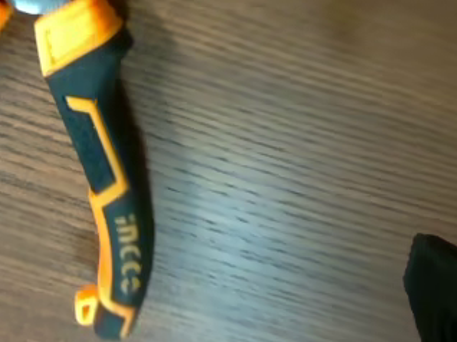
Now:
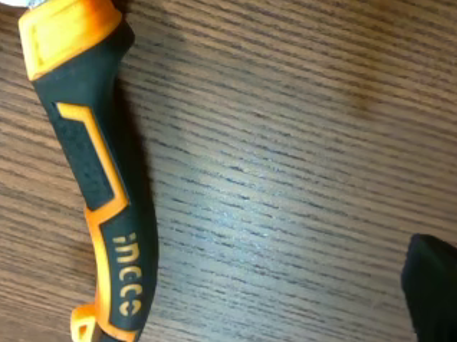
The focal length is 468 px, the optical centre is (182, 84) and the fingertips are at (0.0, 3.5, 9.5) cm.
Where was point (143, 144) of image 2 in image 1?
[140, 137]
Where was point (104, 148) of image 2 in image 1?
[107, 137]
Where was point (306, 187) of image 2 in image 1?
[285, 176]
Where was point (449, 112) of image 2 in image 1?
[410, 106]
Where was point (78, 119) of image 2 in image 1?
[84, 111]
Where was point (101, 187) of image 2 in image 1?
[104, 172]
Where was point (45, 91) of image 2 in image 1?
[56, 85]
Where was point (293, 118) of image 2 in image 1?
[275, 113]
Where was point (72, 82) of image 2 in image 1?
[80, 78]
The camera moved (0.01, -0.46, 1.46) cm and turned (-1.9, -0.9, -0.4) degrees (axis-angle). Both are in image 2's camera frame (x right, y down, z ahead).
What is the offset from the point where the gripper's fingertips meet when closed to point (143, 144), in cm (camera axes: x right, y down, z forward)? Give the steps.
Same point in image 1: (140, 137)
Lens distortion: small
With the camera's turn undone = (140, 137) rotated by (1.9, 0.9, 0.4) degrees = (147, 121)
Parallax in y = 121 − 144 = -23 px
Pixels from centre = 121 − 84 = 37 px
Depth = (focal length × move down − pixels from centre × move ahead) ÷ parallax = (468 × (-0.46) − 37 × 1.46) ÷ (-23) = (-215.28 − 54.02) ÷ (-23) = -269.3 ÷ (-23) = 11.7 cm
Right of the camera = (x − centre x) × depth ÷ focal length = (143 − 182) × 11.7 ÷ 468 = -1.0 cm
Down from the camera = (y − centre y) × depth ÷ focal length = (144 − 84) × 11.7 ÷ 468 = 1.5 cm
From the fingertips = (right, down, depth) − fingertips = (-1.0, 1.5, 11.7) − (0.0, 3.5, 9.5) = (-1.0, -2.0, 2.2) cm
If I closed now, would that point be between the fingertips? no
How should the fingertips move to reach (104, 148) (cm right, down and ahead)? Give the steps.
Same point in image 1: (107, 137)
Lens distortion: small
With the camera's turn undone = (107, 137) rotated by (1.9, 0.9, 0.4) degrees = (114, 121)
Parallax in y = 121 − 148 = -27 px
Pixels from centre = 121 − 84 = 37 px
Depth = (focal length × move down − pixels from centre × move ahead) ÷ parallax = (468 × (-0.46) − 37 × 1.46) ÷ (-27) = (-215.28 − 54.02) ÷ (-27) = -269.3 ÷ (-27) = 10.0 cm
Right of the camera = (x − centre x) × depth ÷ focal length = (104 − 182) × 10.0 ÷ 468 = -1.7 cm
Down from the camera = (y − centre y) × depth ÷ focal length = (148 − 84) × 10.0 ÷ 468 = 1.4 cm
From the fingertips = (right, down, depth) − fingertips = (-1.7, 1.4, 10.0) − (0.0, 3.5, 9.5) = (-1.7, -2.1, 0.5) cm
If I closed now, would that point be between the fingertips? maybe
